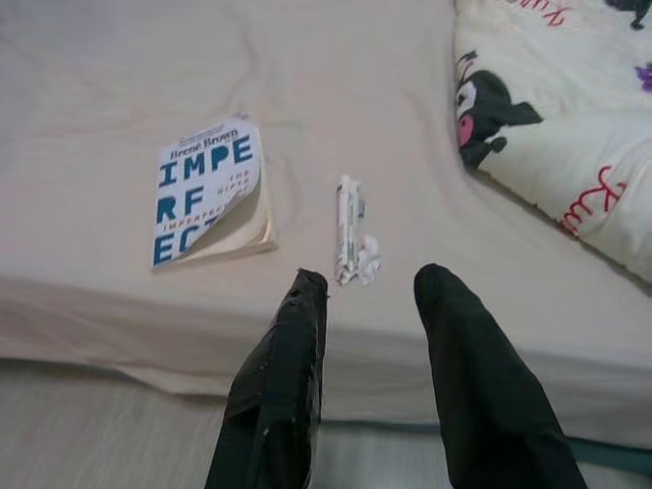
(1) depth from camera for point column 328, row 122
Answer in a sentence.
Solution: I'd estimate 59.8 cm.
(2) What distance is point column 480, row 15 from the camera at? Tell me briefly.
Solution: Estimated at 64.9 cm.
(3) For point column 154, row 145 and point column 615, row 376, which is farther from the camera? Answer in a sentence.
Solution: Point column 154, row 145, it's more distant.
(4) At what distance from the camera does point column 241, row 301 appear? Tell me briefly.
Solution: Approximately 45.0 cm.
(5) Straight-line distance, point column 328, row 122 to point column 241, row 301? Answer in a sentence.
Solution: My estimate is 29.4 cm.
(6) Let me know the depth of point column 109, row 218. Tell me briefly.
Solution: 51.9 cm, roughly.
